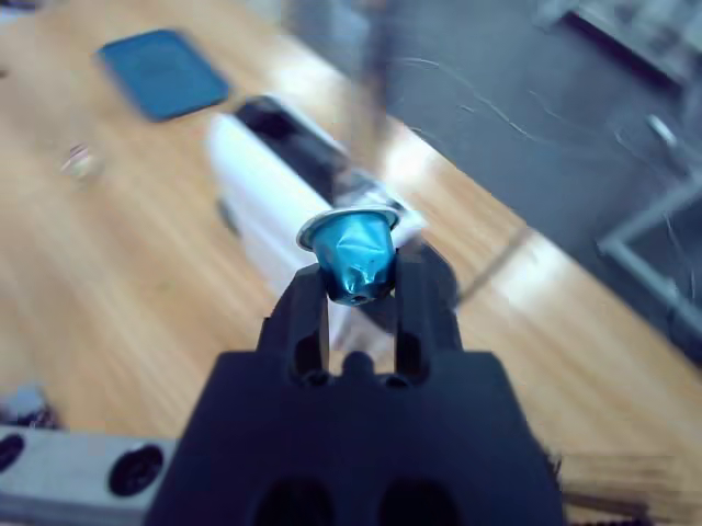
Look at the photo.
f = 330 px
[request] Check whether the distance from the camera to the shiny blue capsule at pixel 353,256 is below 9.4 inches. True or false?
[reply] True.
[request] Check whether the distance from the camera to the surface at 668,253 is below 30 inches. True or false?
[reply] False.
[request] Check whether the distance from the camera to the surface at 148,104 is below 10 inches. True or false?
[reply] False.
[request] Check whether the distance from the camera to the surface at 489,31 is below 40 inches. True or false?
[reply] False.
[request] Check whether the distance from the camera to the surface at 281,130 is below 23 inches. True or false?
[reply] True.
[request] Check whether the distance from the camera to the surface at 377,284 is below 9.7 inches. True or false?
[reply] True.
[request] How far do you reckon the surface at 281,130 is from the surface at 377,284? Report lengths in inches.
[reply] 9.2 inches.
